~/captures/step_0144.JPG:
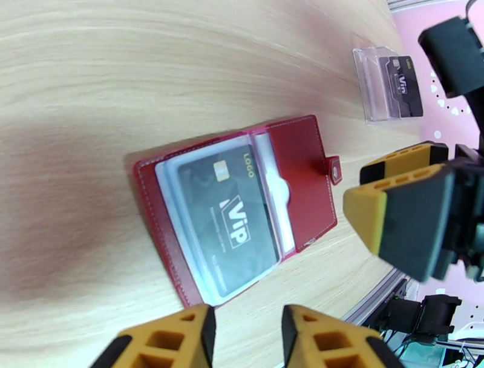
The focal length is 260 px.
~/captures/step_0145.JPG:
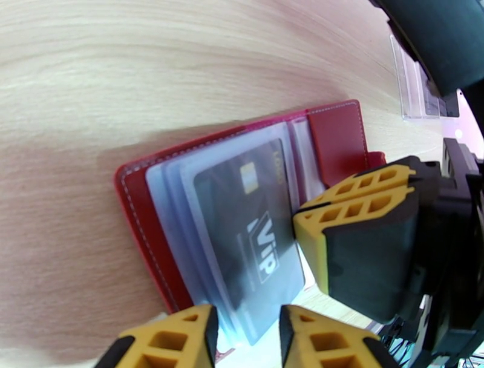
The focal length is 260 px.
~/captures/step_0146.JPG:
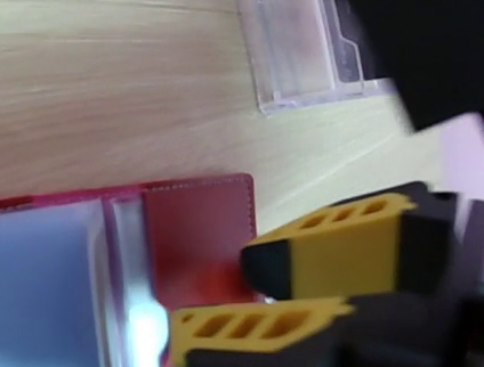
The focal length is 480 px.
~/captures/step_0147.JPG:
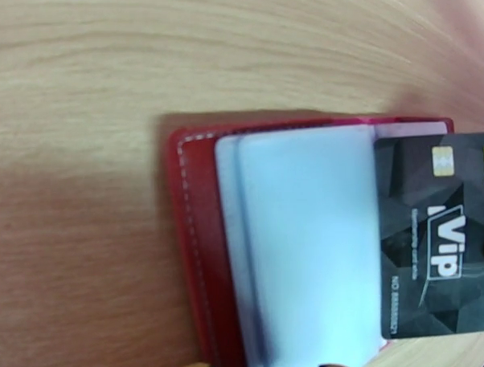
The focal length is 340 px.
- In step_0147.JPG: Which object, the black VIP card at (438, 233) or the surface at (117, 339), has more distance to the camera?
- The black VIP card at (438, 233).
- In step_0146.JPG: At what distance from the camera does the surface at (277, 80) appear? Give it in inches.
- 9.1 in.
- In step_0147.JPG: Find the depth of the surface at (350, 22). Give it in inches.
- 4.9 in.
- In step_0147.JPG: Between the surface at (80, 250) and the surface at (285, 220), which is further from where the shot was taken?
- The surface at (285, 220).
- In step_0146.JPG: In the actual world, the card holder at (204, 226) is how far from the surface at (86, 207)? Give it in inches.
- 2.1 in.
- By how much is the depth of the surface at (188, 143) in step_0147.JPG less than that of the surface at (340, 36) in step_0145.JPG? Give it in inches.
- 2.5 in.
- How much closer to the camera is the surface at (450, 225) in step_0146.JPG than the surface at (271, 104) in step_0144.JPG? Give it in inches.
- 2.5 in.
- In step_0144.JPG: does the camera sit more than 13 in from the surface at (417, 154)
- Nope.
